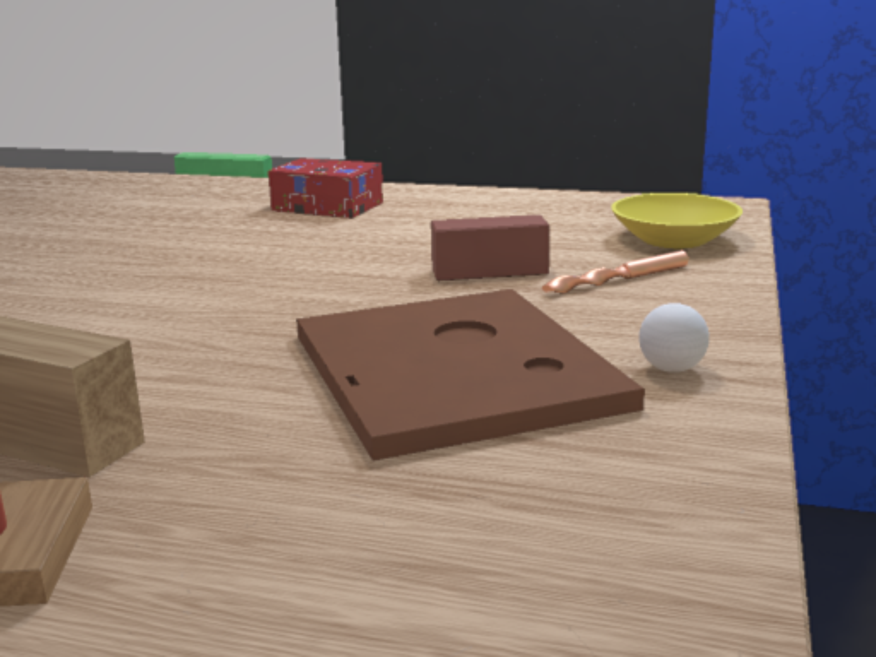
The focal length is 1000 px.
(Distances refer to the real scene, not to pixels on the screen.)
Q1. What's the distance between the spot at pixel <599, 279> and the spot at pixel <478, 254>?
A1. 9 cm

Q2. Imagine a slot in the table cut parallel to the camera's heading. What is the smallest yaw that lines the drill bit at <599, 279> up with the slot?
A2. 61°

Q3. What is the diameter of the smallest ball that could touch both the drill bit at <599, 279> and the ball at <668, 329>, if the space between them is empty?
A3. 12 cm

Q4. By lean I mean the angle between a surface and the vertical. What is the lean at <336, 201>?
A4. 0°

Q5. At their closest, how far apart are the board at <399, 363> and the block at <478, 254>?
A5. 6 cm

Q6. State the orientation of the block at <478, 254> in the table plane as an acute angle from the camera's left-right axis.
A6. 7°

